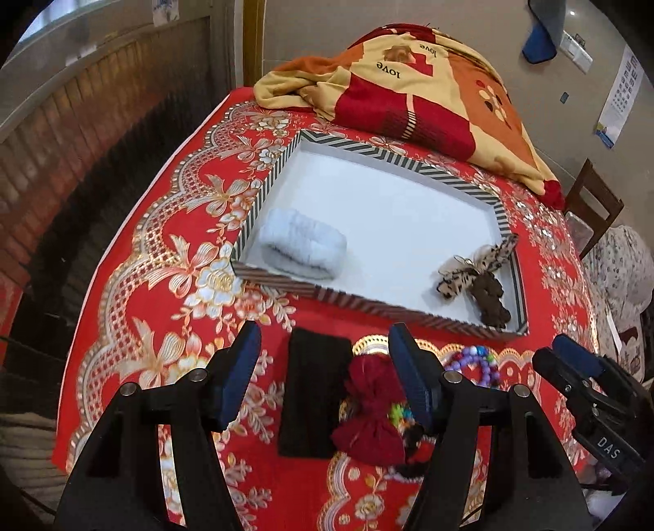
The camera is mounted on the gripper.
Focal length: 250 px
The surface at column 319, row 433 or the leopard-print bow at column 478, row 270: which one is farther away from the camera? Use a full sentence.
Answer:
Looking at the surface at column 319, row 433 and the leopard-print bow at column 478, row 270, the one further back is the leopard-print bow at column 478, row 270.
I'd like the distance from the camera to the striped-rim tray at column 282, row 172. Use a full sentence.
Answer:
The camera is separated from the striped-rim tray at column 282, row 172 by 29.9cm.
Please determine whether the dark red scrunchie at column 374, row 413 is closer to the camera than the brown scrunchie at column 493, row 300. Answer yes or no.
Answer:
Yes
